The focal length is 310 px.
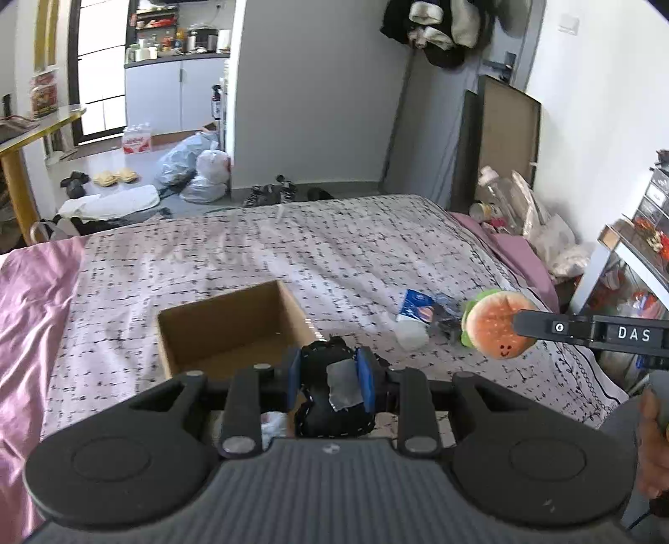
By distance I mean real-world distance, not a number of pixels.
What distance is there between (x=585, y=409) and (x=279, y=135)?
5.299 ft

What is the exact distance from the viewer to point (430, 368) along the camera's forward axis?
405 millimetres

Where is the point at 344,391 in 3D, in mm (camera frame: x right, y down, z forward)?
(6, 49, 133)

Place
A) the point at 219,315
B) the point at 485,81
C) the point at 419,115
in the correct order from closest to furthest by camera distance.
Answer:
the point at 219,315
the point at 485,81
the point at 419,115

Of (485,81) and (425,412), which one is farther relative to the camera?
(485,81)

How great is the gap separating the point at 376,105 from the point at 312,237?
4.239 feet

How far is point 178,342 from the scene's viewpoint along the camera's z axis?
33.1 cm

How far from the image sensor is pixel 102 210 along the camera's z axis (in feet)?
4.348

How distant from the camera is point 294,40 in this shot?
113.3cm

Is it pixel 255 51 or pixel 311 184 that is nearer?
pixel 255 51

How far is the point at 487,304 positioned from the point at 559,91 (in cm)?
111.0

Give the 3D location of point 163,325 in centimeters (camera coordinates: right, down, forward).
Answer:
(-18.3, 5.0, 30.5)

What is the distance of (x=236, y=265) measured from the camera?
1.743 ft

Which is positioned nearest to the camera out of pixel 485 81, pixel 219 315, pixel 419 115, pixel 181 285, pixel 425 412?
pixel 425 412

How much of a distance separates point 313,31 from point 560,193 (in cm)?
127.5

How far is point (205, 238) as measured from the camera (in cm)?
57.6

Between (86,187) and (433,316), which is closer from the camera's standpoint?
(433,316)

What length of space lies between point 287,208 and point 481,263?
448mm

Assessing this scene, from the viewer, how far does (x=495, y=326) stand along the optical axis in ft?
0.633

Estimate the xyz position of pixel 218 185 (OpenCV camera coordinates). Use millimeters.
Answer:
(-585, -496, 1512)

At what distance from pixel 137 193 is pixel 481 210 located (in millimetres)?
1718

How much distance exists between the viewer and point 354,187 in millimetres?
1811

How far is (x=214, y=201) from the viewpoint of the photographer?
60.05 inches
